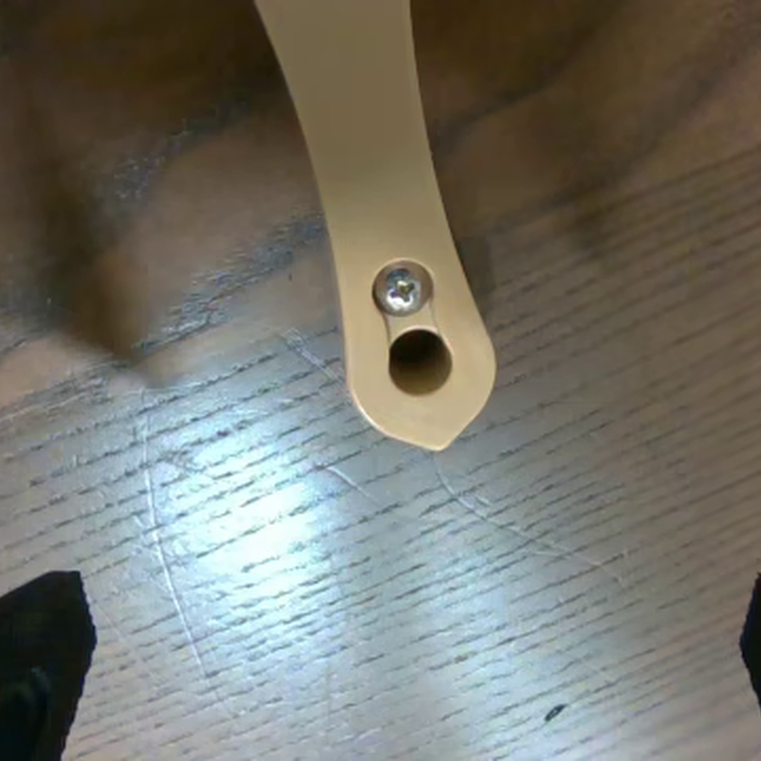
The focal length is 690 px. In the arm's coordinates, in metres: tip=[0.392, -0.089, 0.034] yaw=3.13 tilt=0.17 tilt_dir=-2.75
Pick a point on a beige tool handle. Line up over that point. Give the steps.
Beige tool handle: at (421, 351)
Where the gripper would land: (377, 473)
Error right in the image: about 0.007 m
Error up in the image: about 0.029 m
Image right, in the arm's axes = (cos(yaw), sin(yaw)) = (cos(3.13), sin(3.13)) = (-1.000, 0.012)
Image up, in the arm's axes = (-sin(yaw), cos(yaw)) = (-0.012, -1.000)
Move = error right * image right + error up * image up = 0.007 * (-1.000, 0.012) + 0.029 * (-0.012, -1.000) = (-0.007, -0.029) m
Target = tip + move = (0.392, -0.089) + (-0.007, -0.029) = (0.385, -0.118) m
Length of the move = sqrt((-0.007)^2 + (-0.029)^2) = 0.030 m
Lined up before moving (within 0.02 m)? 0.030 >= 0.02, so no
